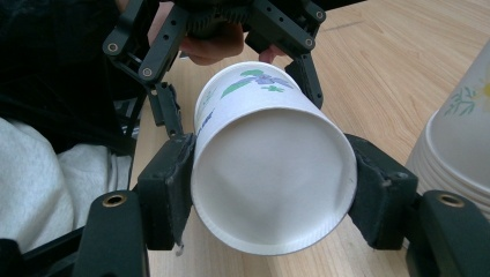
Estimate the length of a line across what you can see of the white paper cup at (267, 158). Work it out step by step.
Actual size ≈ 5.0 cm
Edge pixels: (202, 219), (318, 111)
Size in the image = √((318 - 202)² + (219 - 111)²) = 158 px
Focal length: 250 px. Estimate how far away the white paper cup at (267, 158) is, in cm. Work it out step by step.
Depth = focal length · actual size / size in the image = 250 · 5.0 / 158 = 7.9 cm
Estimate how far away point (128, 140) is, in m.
0.39
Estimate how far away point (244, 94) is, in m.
0.09
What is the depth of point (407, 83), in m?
0.32
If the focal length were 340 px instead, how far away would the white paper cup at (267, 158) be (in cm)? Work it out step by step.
Depth = focal length · actual size / size in the image = 340 · 5.0 / 158 = 10.8 cm
